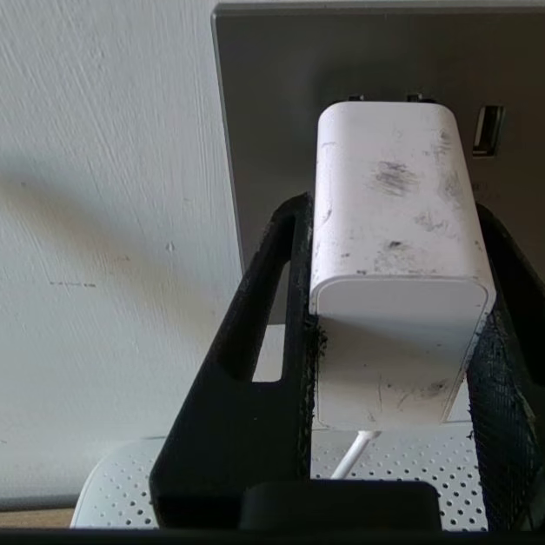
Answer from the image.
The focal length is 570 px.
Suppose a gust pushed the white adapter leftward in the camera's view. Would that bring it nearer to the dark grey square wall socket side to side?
no
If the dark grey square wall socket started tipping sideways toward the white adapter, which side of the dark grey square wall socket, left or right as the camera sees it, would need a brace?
left
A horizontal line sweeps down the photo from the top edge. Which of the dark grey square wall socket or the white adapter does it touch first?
the dark grey square wall socket
